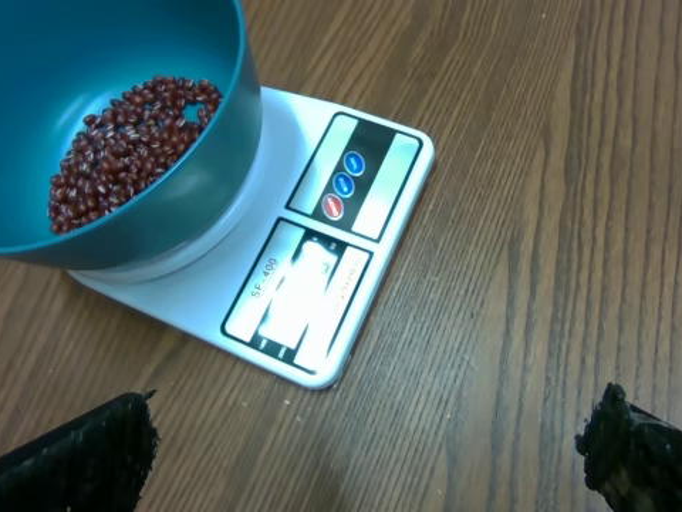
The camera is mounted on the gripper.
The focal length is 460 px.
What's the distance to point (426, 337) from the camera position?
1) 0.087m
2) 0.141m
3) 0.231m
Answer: 3
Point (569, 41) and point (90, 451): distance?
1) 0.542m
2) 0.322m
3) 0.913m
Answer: 2
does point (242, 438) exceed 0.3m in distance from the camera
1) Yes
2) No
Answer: 2
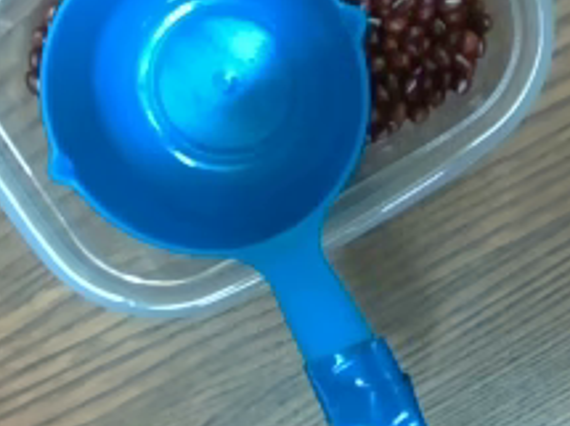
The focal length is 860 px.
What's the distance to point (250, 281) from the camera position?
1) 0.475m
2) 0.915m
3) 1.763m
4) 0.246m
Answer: 4
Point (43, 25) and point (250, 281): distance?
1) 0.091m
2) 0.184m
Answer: 1
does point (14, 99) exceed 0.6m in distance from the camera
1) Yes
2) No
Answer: 2
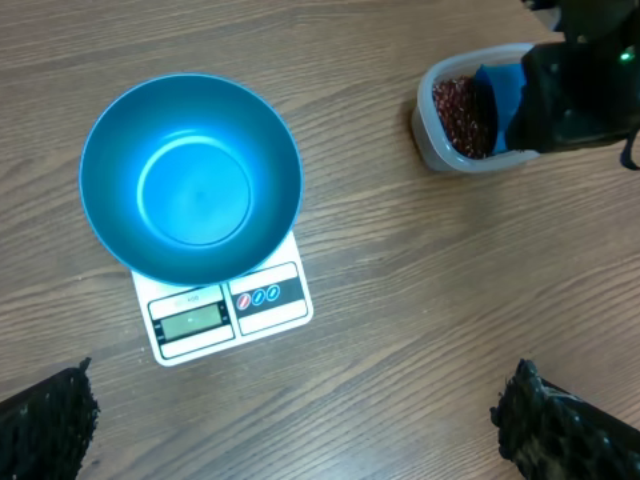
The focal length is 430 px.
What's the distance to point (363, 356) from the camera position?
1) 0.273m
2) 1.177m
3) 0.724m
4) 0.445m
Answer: 4
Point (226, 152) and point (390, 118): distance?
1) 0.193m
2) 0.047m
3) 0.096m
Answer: 1
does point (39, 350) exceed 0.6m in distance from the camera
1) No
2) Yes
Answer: 1
